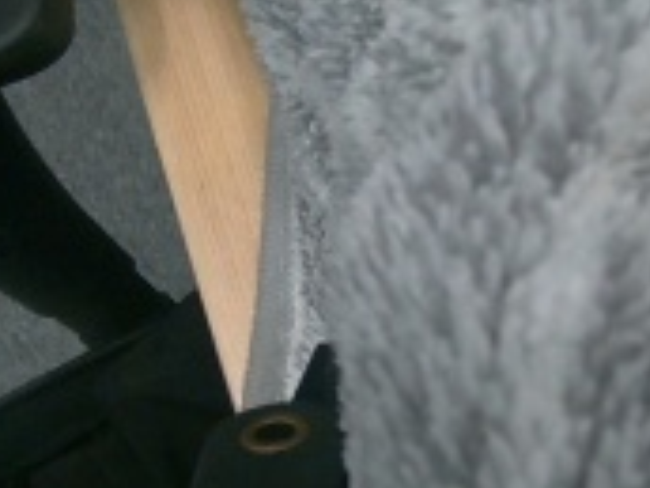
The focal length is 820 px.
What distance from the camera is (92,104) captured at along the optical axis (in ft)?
3.669

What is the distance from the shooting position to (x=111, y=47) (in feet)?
3.724

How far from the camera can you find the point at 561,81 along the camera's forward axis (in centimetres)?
6.0

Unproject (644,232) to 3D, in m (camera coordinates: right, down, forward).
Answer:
(0.023, -0.001, 0.057)

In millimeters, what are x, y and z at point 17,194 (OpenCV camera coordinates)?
(-133, -22, 403)

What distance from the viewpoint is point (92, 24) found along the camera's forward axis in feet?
3.793

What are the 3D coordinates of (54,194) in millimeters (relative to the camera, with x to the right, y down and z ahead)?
(-123, -23, 423)

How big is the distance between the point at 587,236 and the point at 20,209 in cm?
38.5

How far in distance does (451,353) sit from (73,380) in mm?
446

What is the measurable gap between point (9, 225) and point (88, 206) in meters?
0.677

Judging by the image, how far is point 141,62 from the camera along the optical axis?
30.6 centimetres

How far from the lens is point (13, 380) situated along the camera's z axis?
3.399 feet

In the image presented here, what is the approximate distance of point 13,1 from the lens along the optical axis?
0.915 feet

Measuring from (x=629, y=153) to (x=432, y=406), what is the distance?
2.4 centimetres

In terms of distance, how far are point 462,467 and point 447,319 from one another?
0.036ft

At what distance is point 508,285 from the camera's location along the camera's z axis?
0.195 ft

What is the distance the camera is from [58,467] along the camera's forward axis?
377mm
